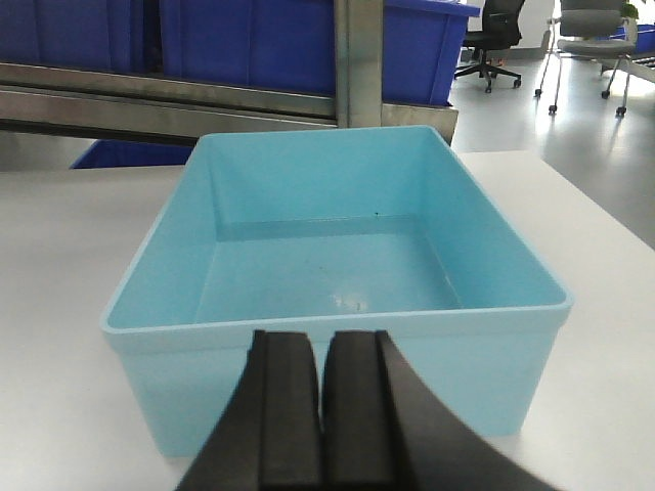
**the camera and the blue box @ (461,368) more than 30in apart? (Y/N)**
N

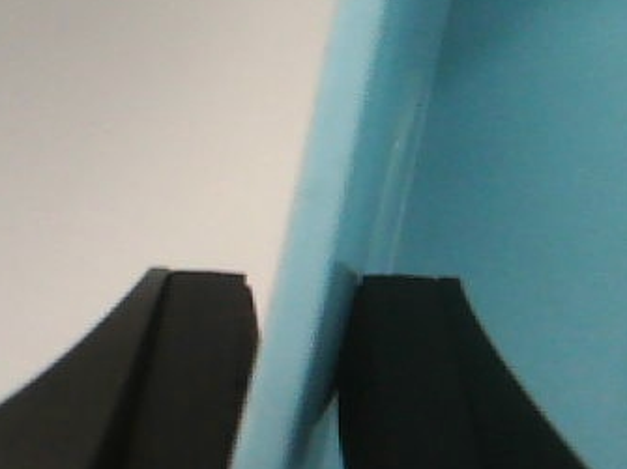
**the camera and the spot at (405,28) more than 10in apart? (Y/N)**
N

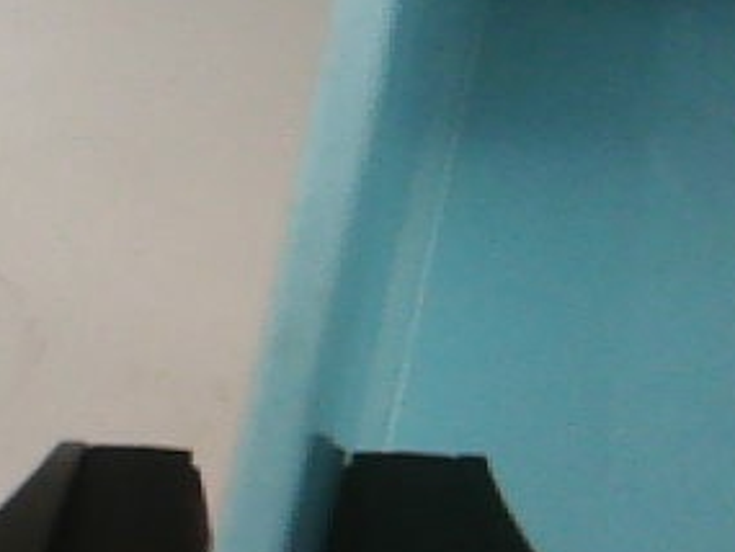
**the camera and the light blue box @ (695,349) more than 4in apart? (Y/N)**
Y

